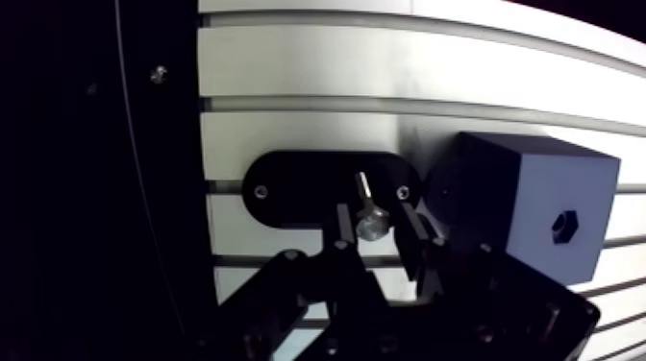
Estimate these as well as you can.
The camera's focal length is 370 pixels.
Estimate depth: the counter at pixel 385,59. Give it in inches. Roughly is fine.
about 8 inches
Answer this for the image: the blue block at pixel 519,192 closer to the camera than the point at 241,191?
yes
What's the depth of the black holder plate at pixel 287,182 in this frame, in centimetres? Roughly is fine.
about 21 centimetres
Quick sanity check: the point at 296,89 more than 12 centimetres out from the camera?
yes
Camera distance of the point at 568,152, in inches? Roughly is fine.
about 6 inches
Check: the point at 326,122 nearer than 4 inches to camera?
no
